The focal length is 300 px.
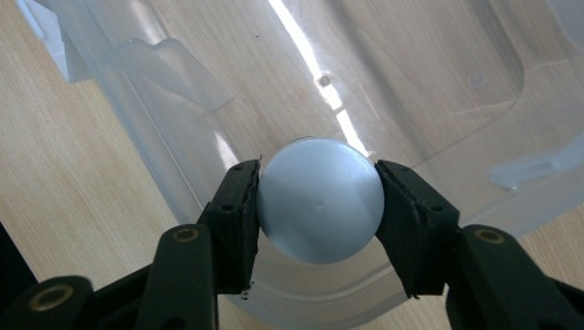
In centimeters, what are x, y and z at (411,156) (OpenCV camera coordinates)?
(7.2, -0.5, 17.9)

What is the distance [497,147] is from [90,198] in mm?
251

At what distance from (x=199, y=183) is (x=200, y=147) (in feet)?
0.07

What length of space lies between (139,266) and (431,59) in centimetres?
21.8

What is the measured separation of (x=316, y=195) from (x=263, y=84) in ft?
0.37

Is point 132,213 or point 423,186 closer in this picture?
point 423,186

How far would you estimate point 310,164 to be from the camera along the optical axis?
0.09m

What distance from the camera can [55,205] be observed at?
0.18 m

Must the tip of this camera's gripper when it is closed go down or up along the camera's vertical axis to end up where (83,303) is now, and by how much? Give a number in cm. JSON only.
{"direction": "down", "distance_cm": 1.8}

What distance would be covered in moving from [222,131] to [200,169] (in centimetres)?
2.7

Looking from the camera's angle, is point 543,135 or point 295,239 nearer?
point 295,239

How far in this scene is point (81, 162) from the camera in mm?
184

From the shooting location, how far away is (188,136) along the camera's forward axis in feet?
0.60

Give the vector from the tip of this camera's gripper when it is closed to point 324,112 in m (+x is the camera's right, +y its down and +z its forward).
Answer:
(0.011, -0.038, 0.067)

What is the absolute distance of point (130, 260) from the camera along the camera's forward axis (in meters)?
0.19

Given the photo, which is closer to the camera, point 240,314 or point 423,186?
point 423,186

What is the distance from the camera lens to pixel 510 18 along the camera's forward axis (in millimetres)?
176

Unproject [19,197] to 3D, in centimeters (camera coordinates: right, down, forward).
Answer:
(-17.0, 2.0, 18.6)

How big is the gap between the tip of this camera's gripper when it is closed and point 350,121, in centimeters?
7.9

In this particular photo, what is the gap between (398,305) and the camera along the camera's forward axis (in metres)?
0.18

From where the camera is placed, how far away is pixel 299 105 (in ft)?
0.59

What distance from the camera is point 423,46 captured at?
17.7cm

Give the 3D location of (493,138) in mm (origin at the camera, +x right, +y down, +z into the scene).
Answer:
(121, -16, 178)

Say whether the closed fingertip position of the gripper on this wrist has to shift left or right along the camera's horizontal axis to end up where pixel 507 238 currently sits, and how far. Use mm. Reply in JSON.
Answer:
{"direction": "right", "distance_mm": 39}

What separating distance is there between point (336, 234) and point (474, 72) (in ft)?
0.50
